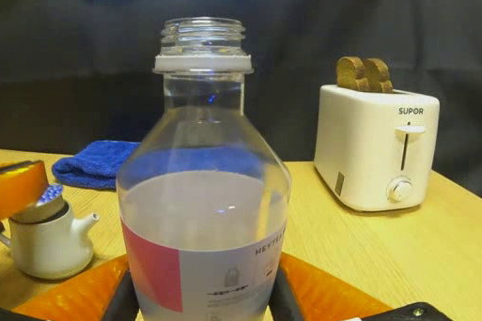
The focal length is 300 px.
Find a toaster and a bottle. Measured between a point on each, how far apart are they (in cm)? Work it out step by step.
Toaster: pixel (375, 139), depth ≈ 28.4 cm
Bottle: pixel (204, 176), depth ≈ 8.3 cm
Offset across the image ≈ 18.7 cm
Depth offset = 28.4 − 8.3 = 20.1 cm
Straight-line distance = √(offset across the image² + depth offset²) = √(18.7² + 20.1²) = 27.5 cm
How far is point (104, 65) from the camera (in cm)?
51.5
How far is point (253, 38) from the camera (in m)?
0.486
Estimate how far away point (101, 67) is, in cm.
51.7
